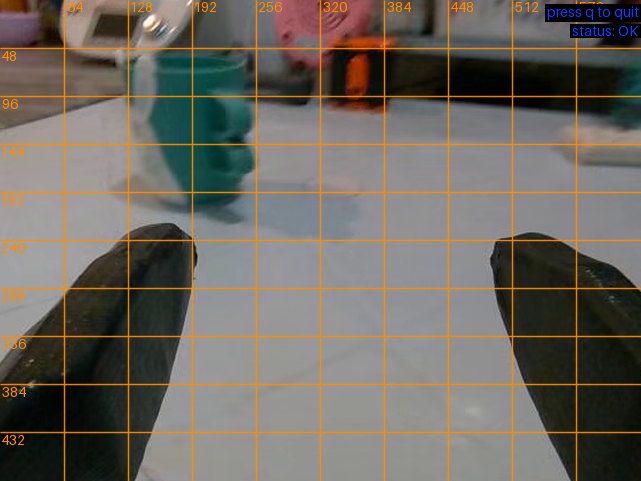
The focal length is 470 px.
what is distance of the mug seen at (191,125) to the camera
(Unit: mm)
294 mm

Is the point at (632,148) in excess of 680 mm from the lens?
nope

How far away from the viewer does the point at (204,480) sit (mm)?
148 mm

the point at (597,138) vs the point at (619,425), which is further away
the point at (597,138)

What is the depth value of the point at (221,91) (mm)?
288 mm

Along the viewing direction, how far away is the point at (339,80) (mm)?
612 mm

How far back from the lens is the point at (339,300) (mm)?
240 mm

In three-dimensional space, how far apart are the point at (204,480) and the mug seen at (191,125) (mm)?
213 mm

